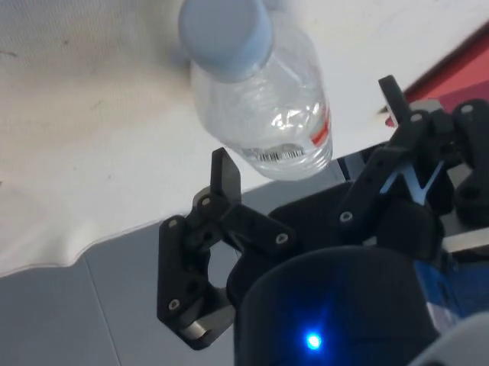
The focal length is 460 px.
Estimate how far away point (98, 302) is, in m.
1.230
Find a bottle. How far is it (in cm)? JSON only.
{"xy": [260, 97], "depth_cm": 19.5}
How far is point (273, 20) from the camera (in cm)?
20.4
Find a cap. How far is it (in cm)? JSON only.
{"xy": [226, 34], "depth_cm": 15.8}
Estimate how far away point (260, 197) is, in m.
1.272
